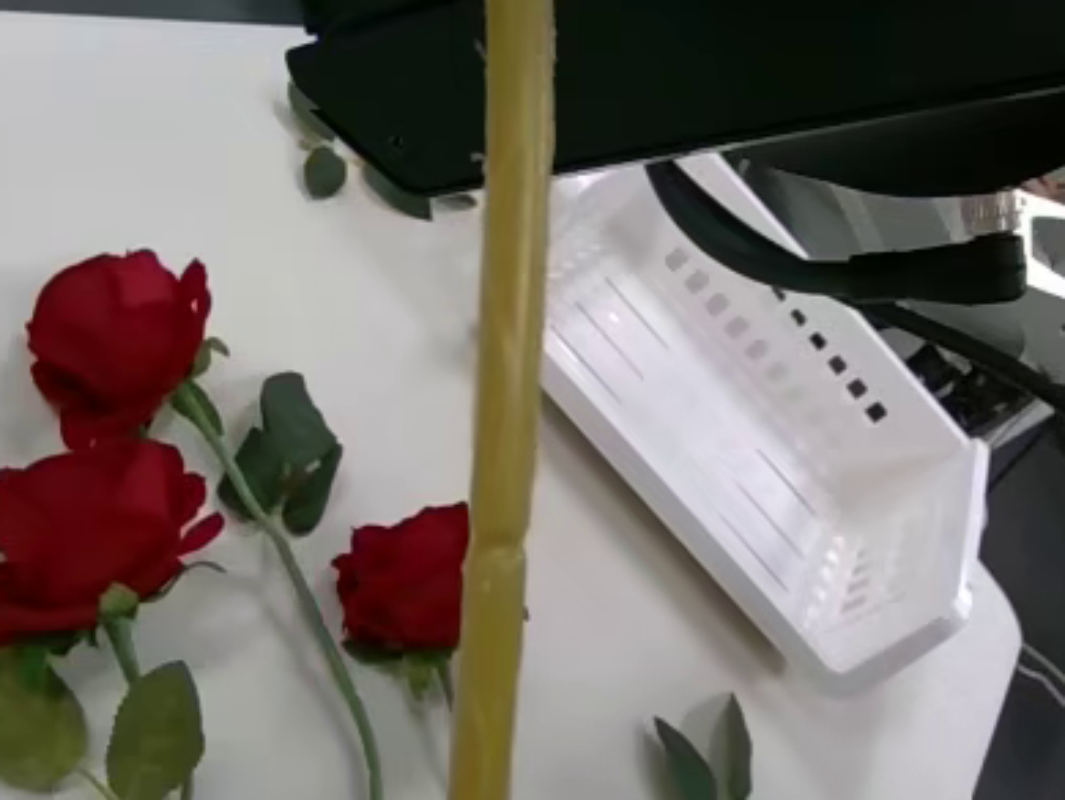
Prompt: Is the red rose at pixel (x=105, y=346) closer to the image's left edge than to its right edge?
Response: yes

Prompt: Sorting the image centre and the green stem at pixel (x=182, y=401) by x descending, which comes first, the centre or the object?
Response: the centre

